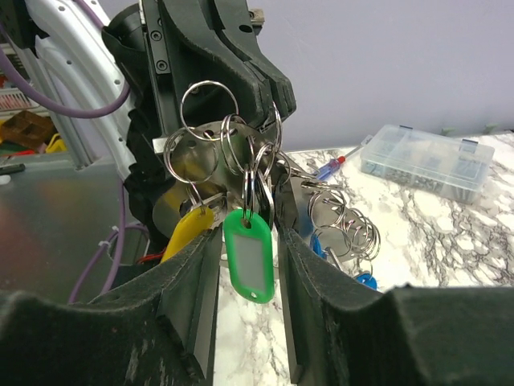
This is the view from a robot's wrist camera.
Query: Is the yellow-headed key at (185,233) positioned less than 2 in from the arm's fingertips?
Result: yes
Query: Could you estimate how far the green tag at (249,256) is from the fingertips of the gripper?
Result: 0.7 in
